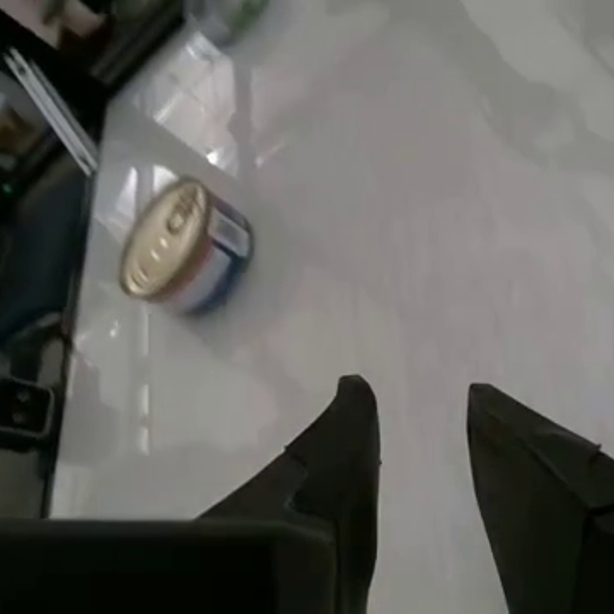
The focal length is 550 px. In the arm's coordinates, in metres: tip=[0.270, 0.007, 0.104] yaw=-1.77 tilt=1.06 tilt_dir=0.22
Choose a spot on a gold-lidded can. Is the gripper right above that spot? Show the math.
Gold-lidded can: pixel (183, 243)
Going straight down, the gripper lands at: (591, 506)
Error right in the image ≈ -0.193 m
Error up in the image ≈ 0.170 m
Image right, in the arm's axes = (cos(yaw), sin(yaw)) = (cos(-1.77), sin(-1.77)) = (-0.198, -0.980)
Image up, in the arm's axes = (-sin(yaw), cos(yaw)) = (0.980, -0.198)
Move = error right * image right + error up * image up = -0.193 * (-0.198, -0.980) + 0.170 * (0.980, -0.198) = (0.205, 0.155) m
Target = tip + move = (0.270, 0.007) + (0.205, 0.155) = (0.475, 0.162) m
Length of the move = sqrt(0.205^2 + 0.155^2) = 0.257 m
Lined up (within 0.02 m)? 0.257 >= 0.02, so no
